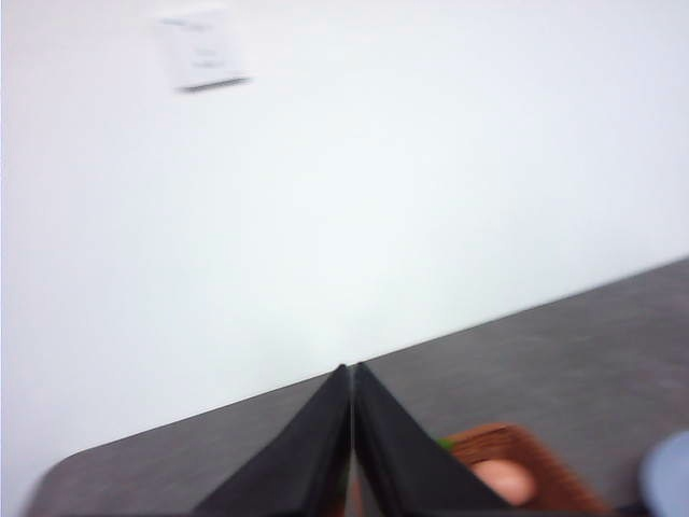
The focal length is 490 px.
depth excess of the spot at pixel (x=536, y=186) over the spot at pixel (x=113, y=68): 211 millimeters
depth to the tan ball @ (x=505, y=480): 481 millimeters
viewer distance to the basket @ (x=538, y=474): 492 millimeters
Euclidean distance the basket @ (x=538, y=474) to the tan ball @ (x=505, y=480): 38 millimeters
